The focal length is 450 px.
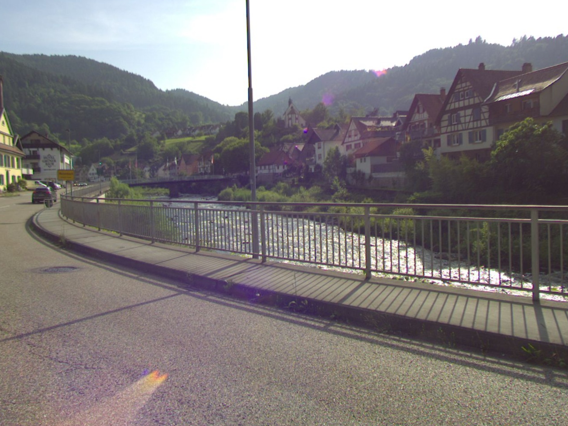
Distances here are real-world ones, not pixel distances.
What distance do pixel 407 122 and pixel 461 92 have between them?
16.1 m

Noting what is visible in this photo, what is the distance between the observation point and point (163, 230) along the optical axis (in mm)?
11880

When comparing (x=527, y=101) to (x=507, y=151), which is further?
(x=527, y=101)

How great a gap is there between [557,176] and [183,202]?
37812 millimetres

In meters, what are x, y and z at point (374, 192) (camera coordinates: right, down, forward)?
(13.19, -2.97, 66.88)

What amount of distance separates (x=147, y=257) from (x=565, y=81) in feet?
161

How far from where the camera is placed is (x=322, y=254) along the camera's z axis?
26.7ft

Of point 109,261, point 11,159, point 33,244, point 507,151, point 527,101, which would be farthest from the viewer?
point 11,159

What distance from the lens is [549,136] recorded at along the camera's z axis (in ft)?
128

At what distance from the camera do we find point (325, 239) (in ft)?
25.9

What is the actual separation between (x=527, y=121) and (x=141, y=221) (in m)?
46.9

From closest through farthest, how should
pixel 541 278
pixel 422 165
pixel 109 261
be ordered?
1. pixel 541 278
2. pixel 109 261
3. pixel 422 165

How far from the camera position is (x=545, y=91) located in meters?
45.1

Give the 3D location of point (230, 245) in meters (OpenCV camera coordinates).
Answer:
(-1.20, 0.70, 10.01)

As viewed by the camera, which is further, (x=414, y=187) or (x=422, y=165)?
(x=414, y=187)

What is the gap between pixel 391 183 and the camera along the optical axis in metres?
63.7

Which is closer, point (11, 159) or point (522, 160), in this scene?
point (522, 160)

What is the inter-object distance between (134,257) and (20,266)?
8.35ft

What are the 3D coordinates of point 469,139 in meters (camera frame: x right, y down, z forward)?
(22.30, -8.67, 55.34)

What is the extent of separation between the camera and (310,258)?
831cm

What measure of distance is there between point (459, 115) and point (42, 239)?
171 feet

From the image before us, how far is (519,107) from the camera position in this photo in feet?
160

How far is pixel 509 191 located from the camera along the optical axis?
42576mm
